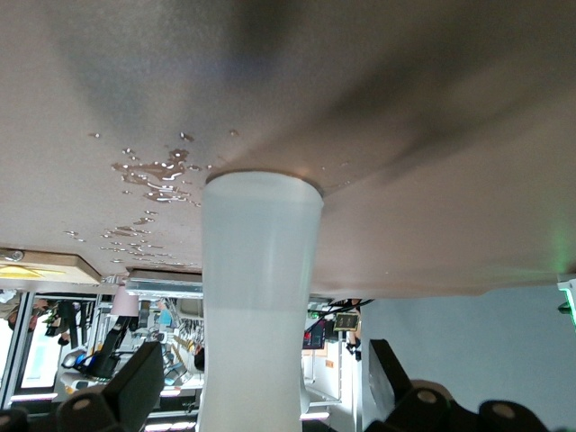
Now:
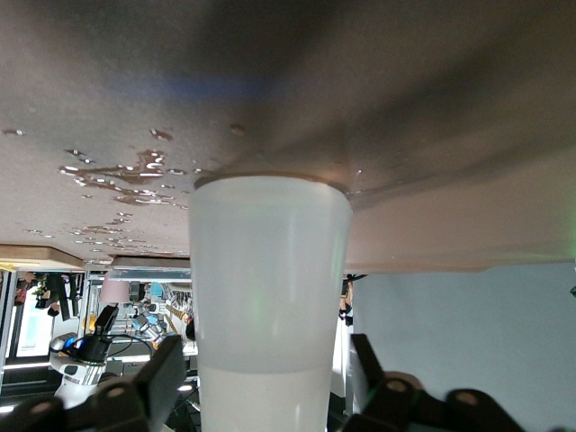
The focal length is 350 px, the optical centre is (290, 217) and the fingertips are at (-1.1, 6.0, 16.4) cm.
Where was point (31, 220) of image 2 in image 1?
[74, 219]
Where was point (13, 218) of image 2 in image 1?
[62, 216]
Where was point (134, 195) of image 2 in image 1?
[161, 192]
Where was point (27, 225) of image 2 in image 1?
[69, 225]
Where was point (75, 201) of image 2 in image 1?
[115, 197]
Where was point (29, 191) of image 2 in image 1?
[84, 187]
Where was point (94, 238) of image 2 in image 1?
[118, 242]
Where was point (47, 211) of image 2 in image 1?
[90, 208]
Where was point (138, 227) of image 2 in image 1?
[158, 228]
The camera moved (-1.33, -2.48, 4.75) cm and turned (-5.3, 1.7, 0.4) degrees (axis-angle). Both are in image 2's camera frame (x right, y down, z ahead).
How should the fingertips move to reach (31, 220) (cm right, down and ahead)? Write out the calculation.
In image 1: (74, 219)
Lens distortion: small
Corrected for the turn = (74, 219) rotated by (5.3, -1.7, -0.4) degrees = (58, 188)
Shift in y = 188 - 220 = -32 px
Pixels from centre = 188 - 217 = -29 px
Depth = (focal length * move down - pixels from centre * move ahead) / shift = (350 * (-2.48) - (-29) * 4.75) / (-32) = (-868 - (-137.75)) / (-32) = -730.25 / (-32) = 22.8 cm
Right of the camera ≈ -17.1 cm
Down from the camera ≈ 0.2 cm
From the fingertips = (right, down, depth) - fingertips = (-17.1, 0.2, 22.8) - (-1.1, 6.0, 16.4) = (-16.0, -5.8, 6.4) cm
Between the fingers? no
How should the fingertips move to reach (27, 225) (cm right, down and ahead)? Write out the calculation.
In image 1: (69, 225)
Lens distortion: small
Corrected for the turn = (69, 225) rotated by (5.3, -1.7, -0.4) degrees = (54, 194)
Shift in y = 194 - 225 = -31 px
Pixels from centre = 194 - 217 = -23 px
Depth = (focal length * move down - pixels from centre * move ahead) / shift = (350 * (-2.48) - (-23) * 4.75) / (-31) = (-868 - (-109.25)) / (-31) = -758.75 / (-31) = 24.5 cm
Right of the camera ≈ -18.7 cm
Down from the camera ≈ 0.6 cm
From the fingertips = (right, down, depth) - fingertips = (-18.7, 0.6, 24.5) - (-1.1, 6.0, 16.4) = (-17.6, -5.4, 8.1) cm
Between the fingers? no
